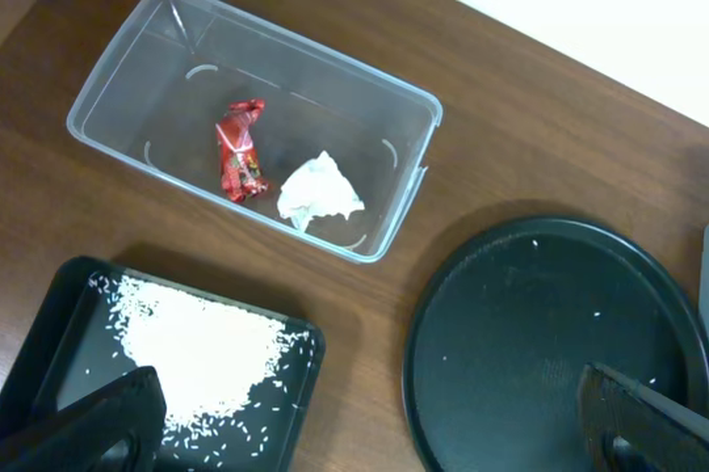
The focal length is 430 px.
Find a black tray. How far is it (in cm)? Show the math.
Position in the image: (549, 299)
Edges: (407, 344), (707, 344)
Apparent size = 707 - 407 = 300 px
True size ≈ 35.2 cm
Distance = focal length × true size / apparent size = 430 × 35.2 / 300 = 50.5 cm
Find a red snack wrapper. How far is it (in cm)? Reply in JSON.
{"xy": [243, 182], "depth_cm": 46.1}
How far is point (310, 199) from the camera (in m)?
0.459
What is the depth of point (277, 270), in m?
0.469
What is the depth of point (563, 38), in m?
0.556
